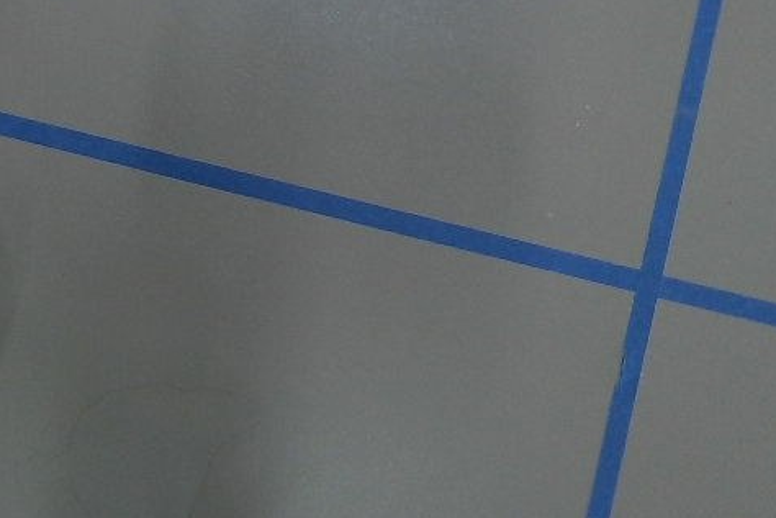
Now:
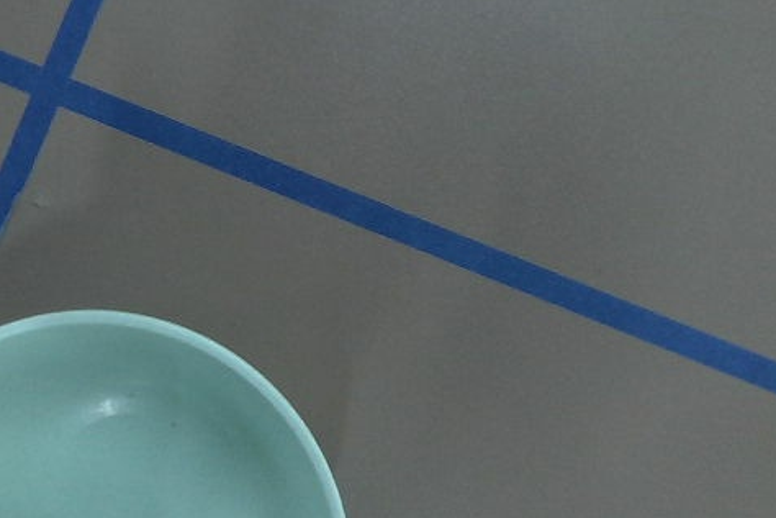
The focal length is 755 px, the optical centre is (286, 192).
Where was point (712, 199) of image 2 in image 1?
[285, 82]
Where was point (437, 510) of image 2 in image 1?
[103, 348]
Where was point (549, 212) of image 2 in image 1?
[161, 109]
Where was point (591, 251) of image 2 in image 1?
[197, 134]
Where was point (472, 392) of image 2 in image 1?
[119, 254]
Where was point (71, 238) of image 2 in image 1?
out of view
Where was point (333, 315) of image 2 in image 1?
[5, 210]
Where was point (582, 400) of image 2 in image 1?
[204, 248]
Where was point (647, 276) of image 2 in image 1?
[242, 147]
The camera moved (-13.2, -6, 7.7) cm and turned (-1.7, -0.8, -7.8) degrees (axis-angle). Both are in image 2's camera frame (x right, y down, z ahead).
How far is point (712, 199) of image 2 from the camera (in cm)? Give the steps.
Same point in image 1: (285, 82)
Lens distortion: small
Corrected for the turn = (285, 82) rotated by (1.7, 0.8, 7.8) degrees = (312, 61)
Shift in x = 312 − 712 = -400 px
Pixels from centre = 312 − 286 = 26 px
Depth = (focal length × move right − pixels from centre × move ahead) ÷ shift = (755 × (-13.2) − 26 × 7.7) ÷ (-400) = (-9966 − 200.2) ÷ (-400) = -10166.2 ÷ (-400) = 25.4 cm
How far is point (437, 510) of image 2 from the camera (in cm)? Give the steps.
Same point in image 1: (103, 348)
Lens distortion: small
Corrected for the turn = (103, 348) rotated by (1.7, 0.8, 7.8) degrees = (97, 299)
Shift in x = 97 − 437 = -340 px
Pixels from centre = 97 − 286 = -189 px
Depth = (focal length × move right − pixels from centre × move ahead) ÷ shift = (755 × (-13.2) − (-189) × 7.7) ÷ (-340) = (-9966 − (-1455.3)) ÷ (-340) = -8510.7 ÷ (-340) = 25.0 cm
